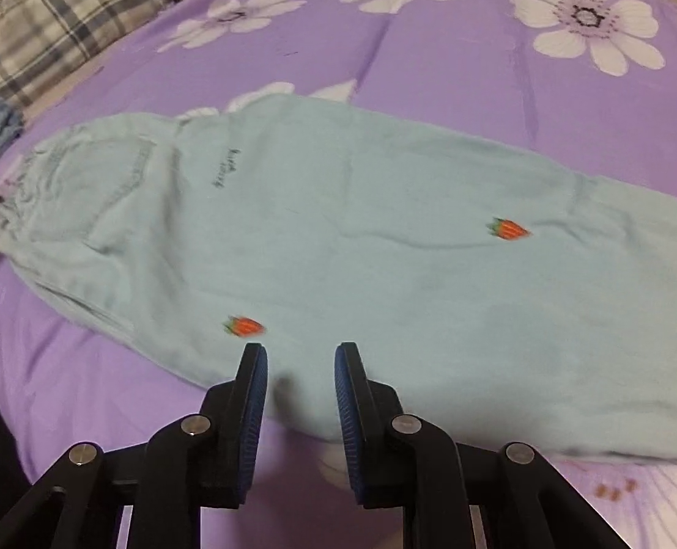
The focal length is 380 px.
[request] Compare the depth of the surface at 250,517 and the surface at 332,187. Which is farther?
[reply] the surface at 332,187
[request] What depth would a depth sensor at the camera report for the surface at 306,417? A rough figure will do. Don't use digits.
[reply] fourteen centimetres
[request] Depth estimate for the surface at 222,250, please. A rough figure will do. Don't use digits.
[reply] twenty centimetres
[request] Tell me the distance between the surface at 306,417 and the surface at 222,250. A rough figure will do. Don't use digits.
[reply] ten centimetres
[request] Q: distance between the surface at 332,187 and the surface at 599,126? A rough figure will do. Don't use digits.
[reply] twenty-three centimetres
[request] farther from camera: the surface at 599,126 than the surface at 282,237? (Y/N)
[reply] Y
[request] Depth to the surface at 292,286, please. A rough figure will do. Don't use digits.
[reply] eighteen centimetres
